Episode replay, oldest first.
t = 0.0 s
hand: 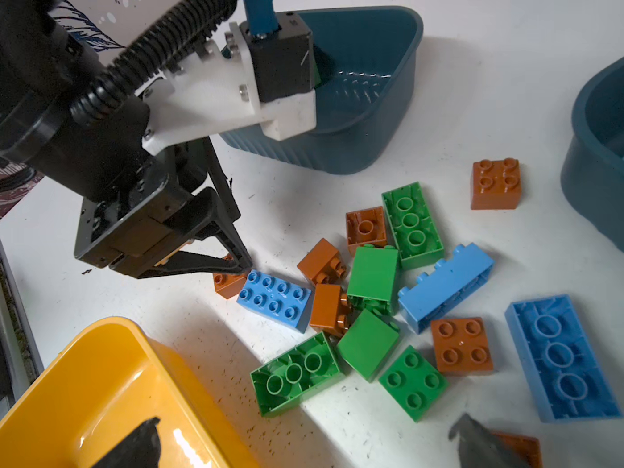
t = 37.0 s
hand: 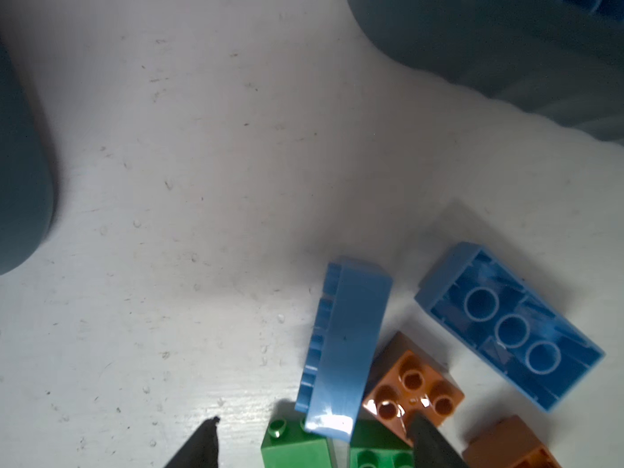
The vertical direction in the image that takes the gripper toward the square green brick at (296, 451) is down.
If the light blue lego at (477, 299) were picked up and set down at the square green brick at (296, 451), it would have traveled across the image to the left.
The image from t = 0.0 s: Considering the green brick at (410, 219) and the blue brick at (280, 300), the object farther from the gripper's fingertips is the green brick.
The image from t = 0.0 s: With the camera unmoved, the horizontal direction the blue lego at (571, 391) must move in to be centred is left.
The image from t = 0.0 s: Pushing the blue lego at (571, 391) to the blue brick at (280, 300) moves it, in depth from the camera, farther
